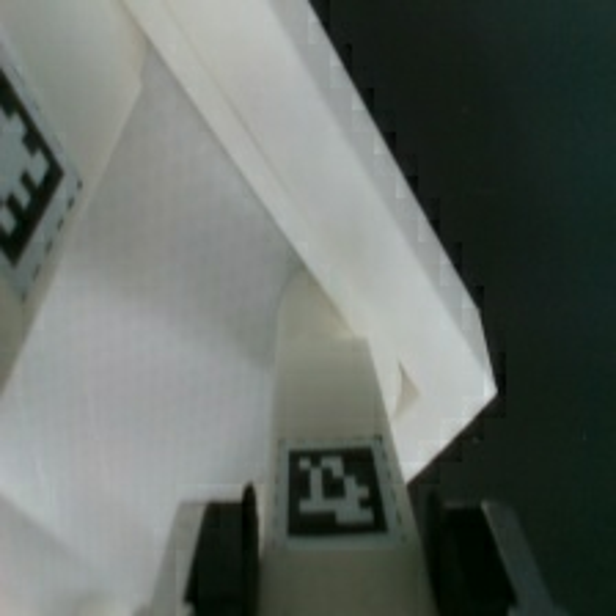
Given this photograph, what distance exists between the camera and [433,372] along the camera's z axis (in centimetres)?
16.1

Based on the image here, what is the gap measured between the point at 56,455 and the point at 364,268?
17.3 centimetres

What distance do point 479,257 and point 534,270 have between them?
0.076 feet

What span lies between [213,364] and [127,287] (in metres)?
0.040

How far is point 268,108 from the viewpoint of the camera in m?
0.126

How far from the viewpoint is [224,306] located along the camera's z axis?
0.604 feet

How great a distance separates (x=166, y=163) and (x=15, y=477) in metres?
0.147

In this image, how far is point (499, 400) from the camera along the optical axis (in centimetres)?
20.4

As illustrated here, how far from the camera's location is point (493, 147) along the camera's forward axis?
0.160 metres

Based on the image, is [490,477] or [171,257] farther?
[490,477]

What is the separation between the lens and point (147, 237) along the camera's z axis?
173mm

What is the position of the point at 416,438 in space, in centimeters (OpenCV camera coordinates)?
(4.2, 3.0, 17.3)

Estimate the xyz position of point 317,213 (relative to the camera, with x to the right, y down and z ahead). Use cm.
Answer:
(0.2, -1.6, 13.8)

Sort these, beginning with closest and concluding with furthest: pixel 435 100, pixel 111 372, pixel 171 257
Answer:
pixel 435 100, pixel 171 257, pixel 111 372

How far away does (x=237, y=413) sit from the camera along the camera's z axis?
0.675 feet

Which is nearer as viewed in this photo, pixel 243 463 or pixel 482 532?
pixel 482 532

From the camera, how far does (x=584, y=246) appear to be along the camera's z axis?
174mm

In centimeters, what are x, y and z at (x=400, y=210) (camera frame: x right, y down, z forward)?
(2.9, -1.8, 14.5)

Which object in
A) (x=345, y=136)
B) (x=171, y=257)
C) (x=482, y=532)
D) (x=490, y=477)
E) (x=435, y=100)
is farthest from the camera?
(x=490, y=477)

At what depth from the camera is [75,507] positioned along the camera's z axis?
235 mm

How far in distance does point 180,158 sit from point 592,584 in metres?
0.261

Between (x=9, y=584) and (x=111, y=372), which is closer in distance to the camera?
(x=111, y=372)

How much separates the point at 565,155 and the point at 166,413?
0.590ft
